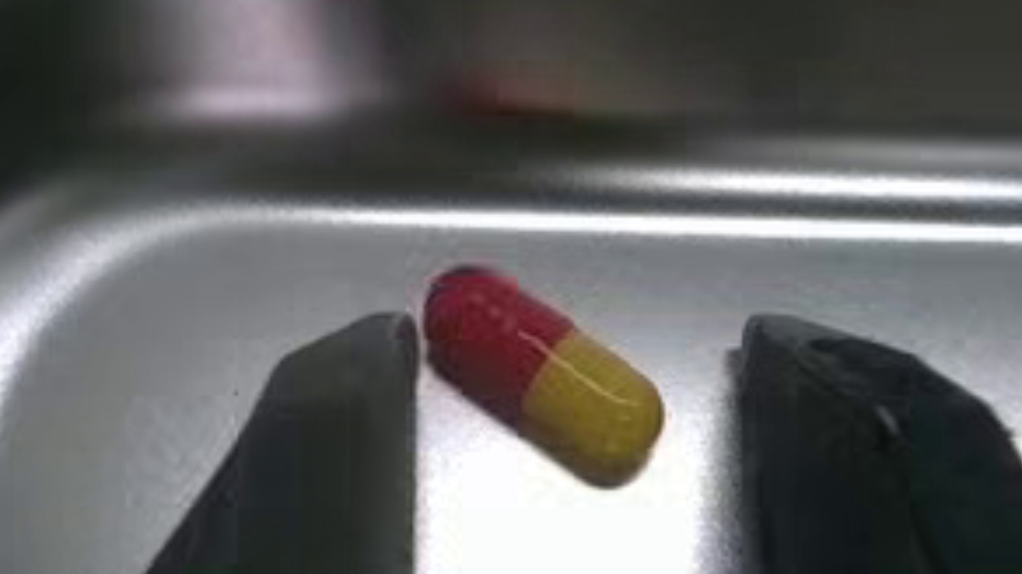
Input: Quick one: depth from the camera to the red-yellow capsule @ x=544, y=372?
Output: approx. 0.097 m
